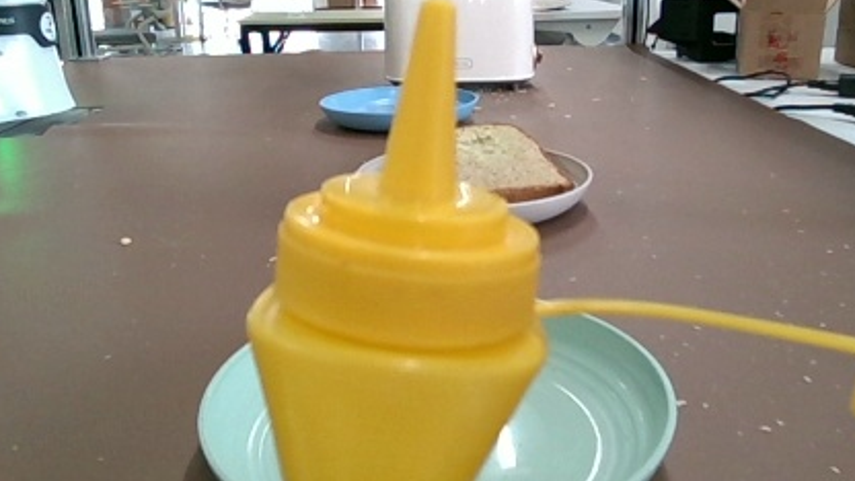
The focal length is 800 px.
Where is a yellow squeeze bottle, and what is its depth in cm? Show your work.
Position in the image: (397, 340)
Endpoints: (271, 286), (516, 404)
Apparent span = √((516 - 271)² + (404 - 286)²) = 272 px
Real span ≈ 3.7 cm
Depth = focal length · real span / apparent span = 800 · 3.7 / 272 = 10.9 cm
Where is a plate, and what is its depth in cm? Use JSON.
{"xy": [590, 432], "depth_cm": 33.5}
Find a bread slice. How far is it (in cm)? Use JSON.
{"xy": [498, 157], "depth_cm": 70.0}
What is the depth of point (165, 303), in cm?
48.8
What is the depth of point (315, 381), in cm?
10.1
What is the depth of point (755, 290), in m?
0.493
